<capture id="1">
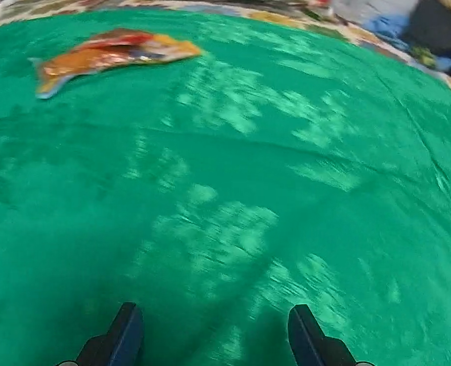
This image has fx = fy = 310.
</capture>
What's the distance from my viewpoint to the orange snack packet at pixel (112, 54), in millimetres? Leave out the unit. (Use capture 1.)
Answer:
272
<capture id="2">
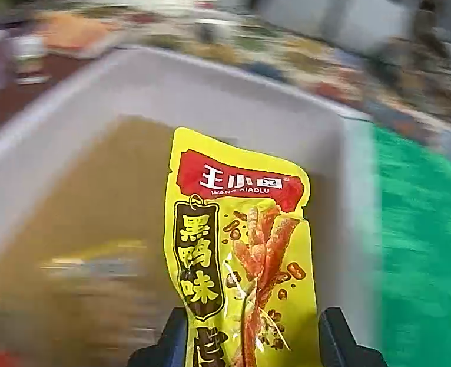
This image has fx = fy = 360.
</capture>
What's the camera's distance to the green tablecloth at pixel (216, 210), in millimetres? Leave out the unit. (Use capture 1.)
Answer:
167
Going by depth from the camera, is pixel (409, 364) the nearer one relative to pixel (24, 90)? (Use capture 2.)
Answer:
Yes.
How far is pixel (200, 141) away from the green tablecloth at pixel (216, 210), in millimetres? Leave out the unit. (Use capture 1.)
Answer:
61
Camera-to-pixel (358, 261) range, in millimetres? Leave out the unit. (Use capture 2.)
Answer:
259
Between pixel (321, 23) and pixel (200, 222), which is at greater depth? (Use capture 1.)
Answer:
pixel (321, 23)
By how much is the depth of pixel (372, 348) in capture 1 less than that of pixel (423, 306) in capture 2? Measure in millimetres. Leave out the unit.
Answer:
240
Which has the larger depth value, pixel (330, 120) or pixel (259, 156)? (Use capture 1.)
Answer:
pixel (330, 120)
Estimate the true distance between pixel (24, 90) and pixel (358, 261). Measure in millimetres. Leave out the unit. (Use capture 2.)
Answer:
709
